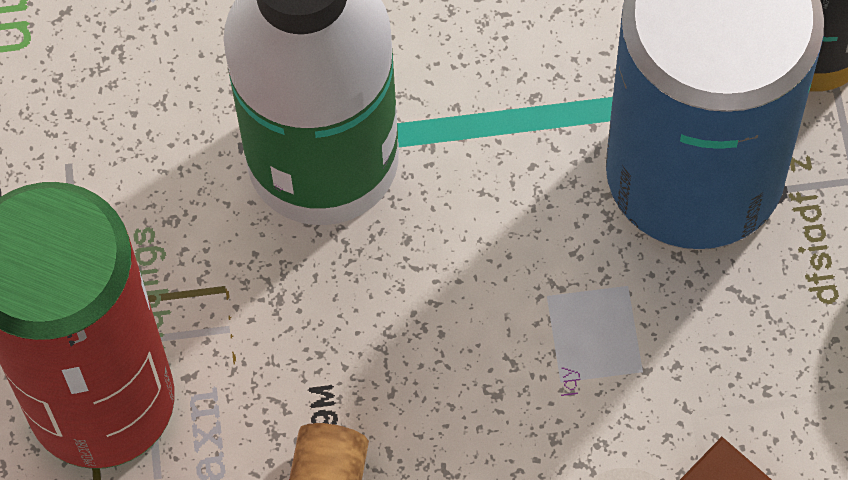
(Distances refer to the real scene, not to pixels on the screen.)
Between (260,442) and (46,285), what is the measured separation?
14.5cm

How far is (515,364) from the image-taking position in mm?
920

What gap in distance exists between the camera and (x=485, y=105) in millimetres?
962

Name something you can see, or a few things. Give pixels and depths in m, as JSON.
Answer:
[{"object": "can", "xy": [79, 328], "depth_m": 0.788}]

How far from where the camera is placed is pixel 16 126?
3.155ft

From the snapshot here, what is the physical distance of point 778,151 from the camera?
2.872 feet

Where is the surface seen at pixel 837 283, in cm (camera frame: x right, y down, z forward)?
(15.0, 1.6, 93.0)

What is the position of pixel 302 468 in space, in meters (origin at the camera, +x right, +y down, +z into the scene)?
(-0.042, 0.078, 0.882)

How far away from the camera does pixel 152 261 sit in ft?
3.080

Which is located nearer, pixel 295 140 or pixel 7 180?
pixel 295 140

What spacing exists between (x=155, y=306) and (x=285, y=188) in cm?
6.5

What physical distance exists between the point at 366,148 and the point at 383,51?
49 mm

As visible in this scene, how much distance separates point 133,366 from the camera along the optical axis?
2.758ft

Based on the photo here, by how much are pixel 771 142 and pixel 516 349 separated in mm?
126

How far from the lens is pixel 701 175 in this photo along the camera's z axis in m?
0.874

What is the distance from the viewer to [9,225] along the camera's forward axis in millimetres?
799

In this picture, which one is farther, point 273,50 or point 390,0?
point 390,0

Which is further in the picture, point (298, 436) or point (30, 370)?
point (298, 436)
